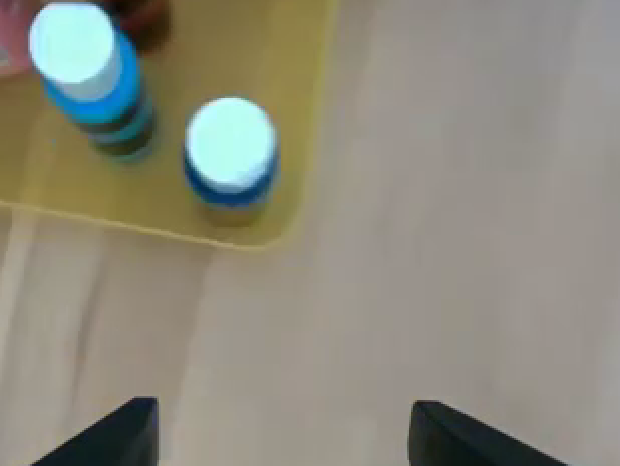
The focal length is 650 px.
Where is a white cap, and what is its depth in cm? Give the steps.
Location: (231, 143)
Edges: (198, 176), (263, 111)
Size in pixels = √((263 - 198)² + (176 - 111)²) = 92 px
Physical size ≈ 2.8 cm
Distance from the camera = focal length · physical size / size in pixels = 650 · 2.8 / 92 = 19.8 cm
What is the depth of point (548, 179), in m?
0.301
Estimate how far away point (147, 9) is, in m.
0.260
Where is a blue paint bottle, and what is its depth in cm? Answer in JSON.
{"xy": [81, 49], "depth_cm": 20.2}
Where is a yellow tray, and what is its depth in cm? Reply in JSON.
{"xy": [13, 157], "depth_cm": 30.2}
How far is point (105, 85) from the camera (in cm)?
21.3
